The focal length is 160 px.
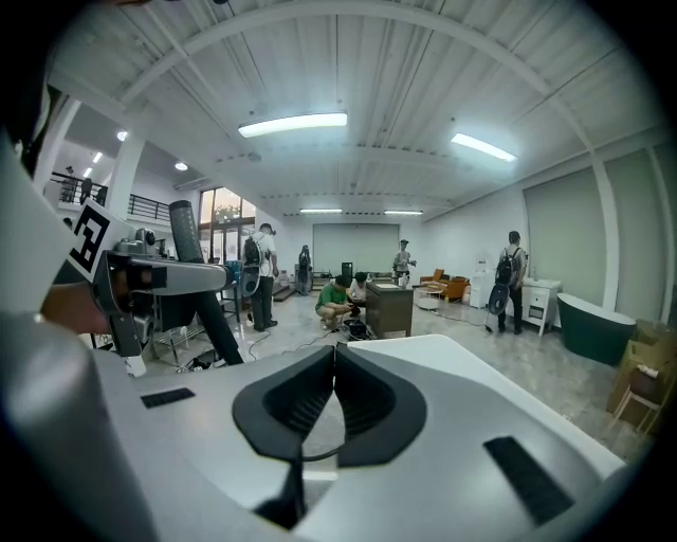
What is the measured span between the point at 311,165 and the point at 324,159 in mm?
520

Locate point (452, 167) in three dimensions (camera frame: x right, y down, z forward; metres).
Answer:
(1.934, -1.709, 2.112)

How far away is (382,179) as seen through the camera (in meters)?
3.170

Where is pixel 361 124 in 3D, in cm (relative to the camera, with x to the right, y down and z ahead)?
(29.4, -186.1, 164.3)

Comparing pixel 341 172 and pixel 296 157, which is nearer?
pixel 296 157

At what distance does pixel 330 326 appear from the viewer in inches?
105.94

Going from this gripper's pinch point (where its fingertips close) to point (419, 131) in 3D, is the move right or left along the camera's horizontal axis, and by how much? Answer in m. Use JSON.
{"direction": "right", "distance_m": 1.114}

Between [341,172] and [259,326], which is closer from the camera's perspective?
[259,326]

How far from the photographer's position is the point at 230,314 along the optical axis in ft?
9.065

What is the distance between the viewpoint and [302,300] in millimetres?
4523

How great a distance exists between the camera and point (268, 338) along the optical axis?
2233mm

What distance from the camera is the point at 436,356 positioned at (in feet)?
3.213

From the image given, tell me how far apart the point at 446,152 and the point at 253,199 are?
440.4cm

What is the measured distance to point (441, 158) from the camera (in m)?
2.103

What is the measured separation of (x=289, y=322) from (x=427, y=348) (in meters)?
2.488

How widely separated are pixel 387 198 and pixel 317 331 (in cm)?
383.8

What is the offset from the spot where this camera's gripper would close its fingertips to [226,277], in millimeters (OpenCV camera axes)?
(-111, -43, 42)

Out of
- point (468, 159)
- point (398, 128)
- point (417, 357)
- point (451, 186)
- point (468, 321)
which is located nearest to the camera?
point (417, 357)

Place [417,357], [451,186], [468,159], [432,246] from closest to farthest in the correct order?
[417,357] → [468,159] → [451,186] → [432,246]

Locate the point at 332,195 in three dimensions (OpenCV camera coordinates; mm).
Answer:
(-157, -1971, 4092)

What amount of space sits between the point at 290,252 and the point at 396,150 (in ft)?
16.642

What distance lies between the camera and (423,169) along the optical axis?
2628 millimetres

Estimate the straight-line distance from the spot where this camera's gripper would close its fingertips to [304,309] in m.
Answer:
3.795

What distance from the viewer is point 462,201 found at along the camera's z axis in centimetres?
351.8

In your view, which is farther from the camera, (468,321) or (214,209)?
(214,209)

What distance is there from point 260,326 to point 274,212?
407.0 centimetres

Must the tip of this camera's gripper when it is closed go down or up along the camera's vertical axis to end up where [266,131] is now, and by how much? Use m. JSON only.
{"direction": "up", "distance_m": 1.557}
